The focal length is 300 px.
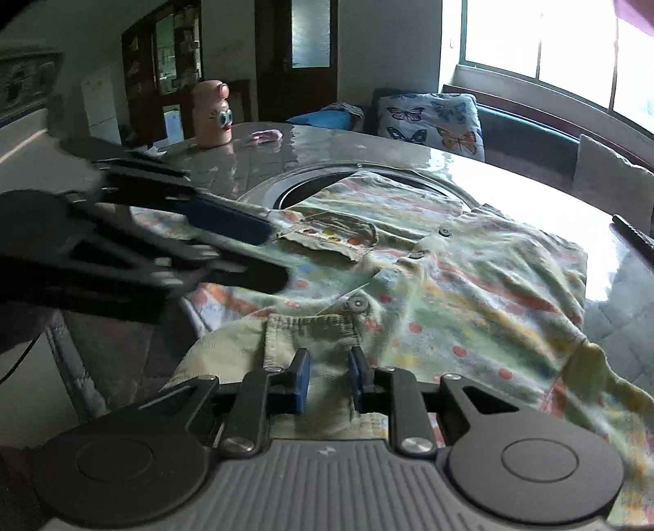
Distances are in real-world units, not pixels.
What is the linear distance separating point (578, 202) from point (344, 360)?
59.4 centimetres

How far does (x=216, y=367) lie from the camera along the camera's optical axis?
5.51 inches

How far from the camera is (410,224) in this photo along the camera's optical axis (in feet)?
1.049

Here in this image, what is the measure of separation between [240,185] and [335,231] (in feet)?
0.613

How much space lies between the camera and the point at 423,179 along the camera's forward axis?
43.8 centimetres

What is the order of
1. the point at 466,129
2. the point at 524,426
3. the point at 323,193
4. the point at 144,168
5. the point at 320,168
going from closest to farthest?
the point at 524,426 → the point at 144,168 → the point at 323,193 → the point at 320,168 → the point at 466,129

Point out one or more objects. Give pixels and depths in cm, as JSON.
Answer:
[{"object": "pink cloth", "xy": [267, 136], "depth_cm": 60.1}, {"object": "pink figurine", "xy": [211, 114], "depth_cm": 54.1}]

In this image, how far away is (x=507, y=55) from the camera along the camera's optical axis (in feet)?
5.403

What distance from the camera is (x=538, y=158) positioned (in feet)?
4.490

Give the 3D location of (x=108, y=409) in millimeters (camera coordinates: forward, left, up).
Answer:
(146, 141, -82)

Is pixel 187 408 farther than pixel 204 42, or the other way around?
pixel 204 42

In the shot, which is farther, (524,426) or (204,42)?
(204,42)

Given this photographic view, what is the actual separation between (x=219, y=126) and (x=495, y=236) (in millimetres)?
571

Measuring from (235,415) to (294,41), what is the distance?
3090 mm

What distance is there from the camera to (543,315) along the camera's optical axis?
0.196 m

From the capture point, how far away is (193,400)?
7.2 centimetres

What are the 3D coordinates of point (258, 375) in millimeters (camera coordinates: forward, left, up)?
(91, 22, -29)

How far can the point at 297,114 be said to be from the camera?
246.0 cm
